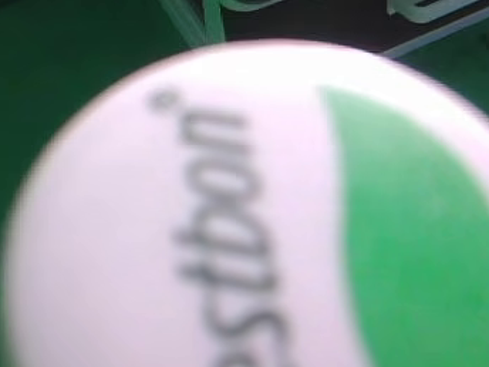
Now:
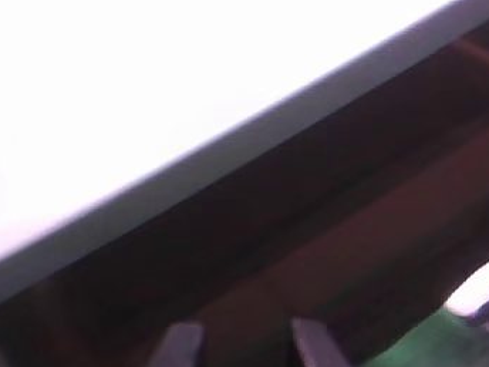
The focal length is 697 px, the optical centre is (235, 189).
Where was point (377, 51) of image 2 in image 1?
out of view
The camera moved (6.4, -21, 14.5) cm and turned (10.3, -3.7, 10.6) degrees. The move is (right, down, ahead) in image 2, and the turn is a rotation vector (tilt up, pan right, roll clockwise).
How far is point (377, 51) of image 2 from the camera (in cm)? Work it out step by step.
Same point in image 1: out of view, so can't triangulate
Estimated depth: about 21.3 cm
